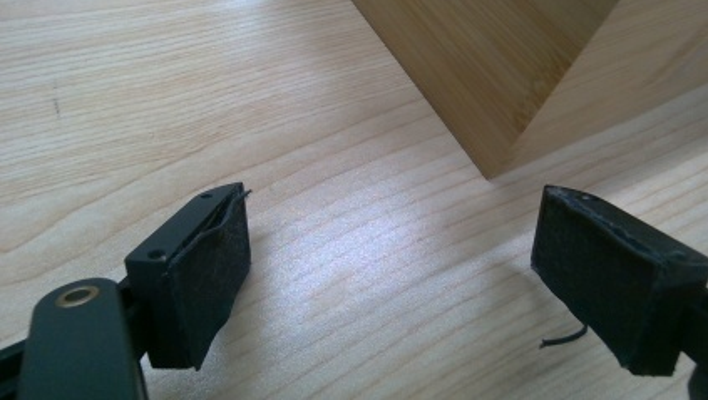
- distance pixel (697, 211) to the box at (494, 169): 6.9cm
- distance pixel (430, 369) to pixel (144, 330): 6.6cm
- distance pixel (82, 94) to pixel (258, 318): 10.1cm
- distance pixel (442, 295) to pixel (89, 102): 13.2cm
- pixel (82, 94) observed depth: 12.5cm
- nearer of the box at (494, 169) and pixel (144, 330): Pixel (144, 330)
- pixel (697, 211) depth estimate: 11.6cm
- estimated depth of pixel (430, 369): 9.1cm
